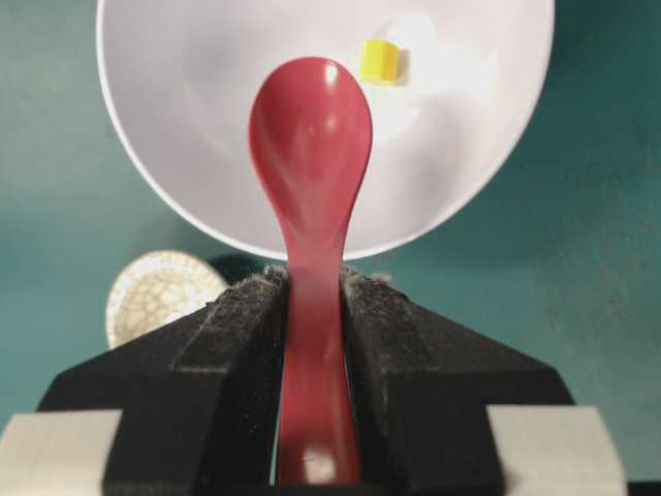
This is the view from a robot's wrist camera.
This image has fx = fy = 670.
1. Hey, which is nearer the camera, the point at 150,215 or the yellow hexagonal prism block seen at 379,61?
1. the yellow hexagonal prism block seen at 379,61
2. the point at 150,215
1.
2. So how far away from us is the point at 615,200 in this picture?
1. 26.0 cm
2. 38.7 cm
1.
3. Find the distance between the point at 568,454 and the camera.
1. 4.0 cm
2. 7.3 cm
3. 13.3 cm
2.
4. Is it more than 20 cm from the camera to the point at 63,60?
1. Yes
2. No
1.
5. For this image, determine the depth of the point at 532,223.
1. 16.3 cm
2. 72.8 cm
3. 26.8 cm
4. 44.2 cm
3.
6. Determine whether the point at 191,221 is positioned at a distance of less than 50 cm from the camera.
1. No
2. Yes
2.
